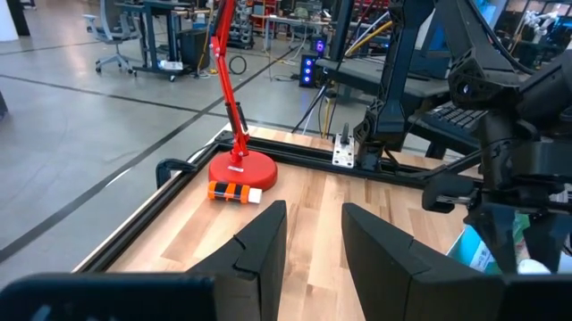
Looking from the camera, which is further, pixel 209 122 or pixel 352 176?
pixel 209 122

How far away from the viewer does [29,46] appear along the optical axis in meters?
4.30

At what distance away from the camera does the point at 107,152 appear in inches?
86.15

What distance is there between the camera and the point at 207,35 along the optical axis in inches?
168.79

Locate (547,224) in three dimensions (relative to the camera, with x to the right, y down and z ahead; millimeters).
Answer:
(269, 64, 297)

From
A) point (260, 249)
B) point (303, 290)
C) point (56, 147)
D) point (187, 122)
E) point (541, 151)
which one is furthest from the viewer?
point (187, 122)

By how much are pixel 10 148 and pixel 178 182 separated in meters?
2.37

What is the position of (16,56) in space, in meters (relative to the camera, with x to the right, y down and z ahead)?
(-3.647, -1.433, 3.846)

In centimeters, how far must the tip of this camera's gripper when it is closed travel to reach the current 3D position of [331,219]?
44.2

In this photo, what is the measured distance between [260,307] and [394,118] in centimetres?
60.1

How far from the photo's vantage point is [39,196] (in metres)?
1.70

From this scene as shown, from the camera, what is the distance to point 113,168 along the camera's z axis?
201.2 cm

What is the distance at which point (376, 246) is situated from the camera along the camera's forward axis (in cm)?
7.4

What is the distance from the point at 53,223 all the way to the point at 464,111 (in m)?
1.98

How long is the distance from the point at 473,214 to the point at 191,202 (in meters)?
0.44

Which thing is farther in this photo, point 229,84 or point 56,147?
point 56,147

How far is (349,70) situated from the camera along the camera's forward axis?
1.05m

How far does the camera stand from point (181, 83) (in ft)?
12.48

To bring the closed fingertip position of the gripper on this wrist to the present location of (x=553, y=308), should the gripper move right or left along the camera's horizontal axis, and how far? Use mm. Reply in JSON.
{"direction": "right", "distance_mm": 23}

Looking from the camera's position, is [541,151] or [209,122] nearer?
[541,151]

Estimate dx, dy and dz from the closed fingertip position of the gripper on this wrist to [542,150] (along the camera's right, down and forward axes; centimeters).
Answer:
(22.8, -3.1, 15.9)

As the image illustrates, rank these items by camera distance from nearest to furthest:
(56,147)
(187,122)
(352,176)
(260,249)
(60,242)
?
(260,249)
(352,176)
(60,242)
(56,147)
(187,122)

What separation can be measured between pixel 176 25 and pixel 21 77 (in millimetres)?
1877

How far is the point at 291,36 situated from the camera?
240.88 inches

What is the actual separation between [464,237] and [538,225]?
0.408 feet

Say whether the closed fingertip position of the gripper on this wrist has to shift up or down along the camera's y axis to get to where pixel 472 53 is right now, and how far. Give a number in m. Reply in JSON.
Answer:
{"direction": "up", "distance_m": 0.164}

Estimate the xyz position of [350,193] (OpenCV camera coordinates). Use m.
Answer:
(0.133, 0.066, 0.617)
